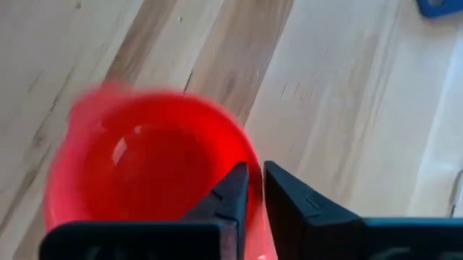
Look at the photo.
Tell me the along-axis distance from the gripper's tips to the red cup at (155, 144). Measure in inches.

about 0.7 inches

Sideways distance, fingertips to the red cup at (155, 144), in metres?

0.053 metres to the left

